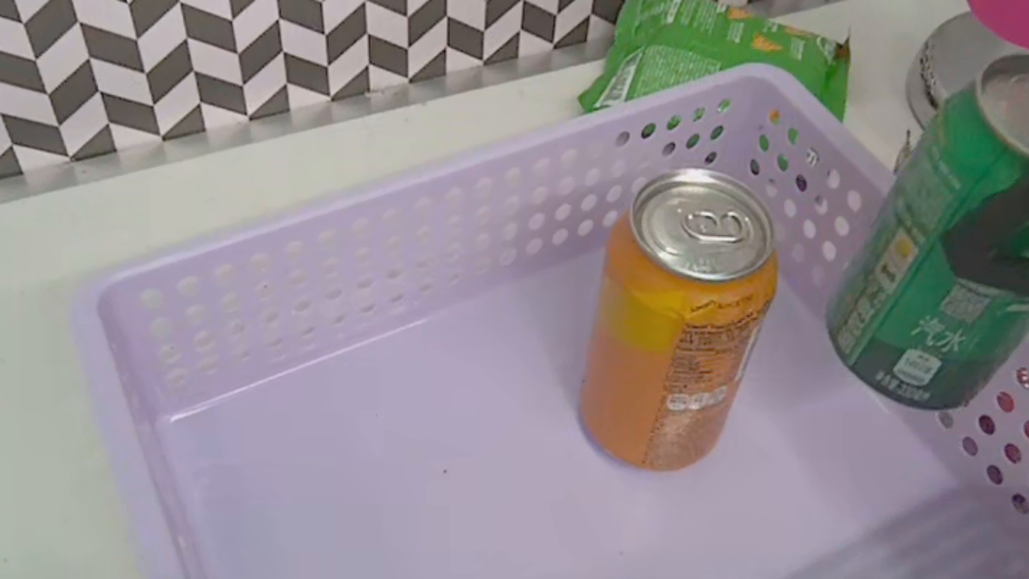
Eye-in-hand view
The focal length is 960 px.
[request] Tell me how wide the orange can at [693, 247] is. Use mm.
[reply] Maybe 58mm.
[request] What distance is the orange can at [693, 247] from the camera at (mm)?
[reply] 356mm from the camera.
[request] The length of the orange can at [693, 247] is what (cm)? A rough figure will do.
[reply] About 12cm, I think.
